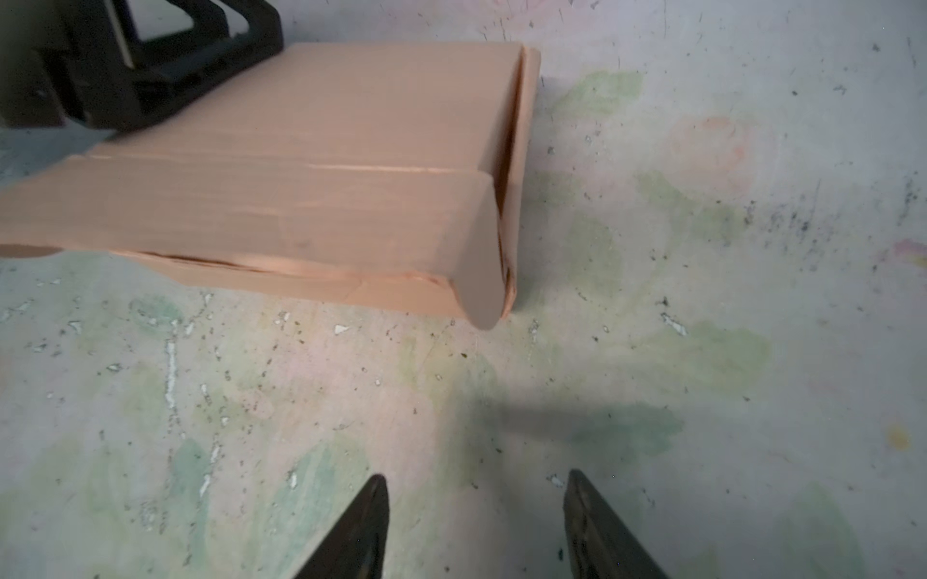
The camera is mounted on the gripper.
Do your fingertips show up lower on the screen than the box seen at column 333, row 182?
yes
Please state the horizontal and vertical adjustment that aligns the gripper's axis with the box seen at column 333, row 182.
left 4.0 cm and up 7.4 cm
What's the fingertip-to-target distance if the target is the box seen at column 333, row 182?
roughly 9.3 cm
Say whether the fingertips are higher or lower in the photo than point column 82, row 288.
lower
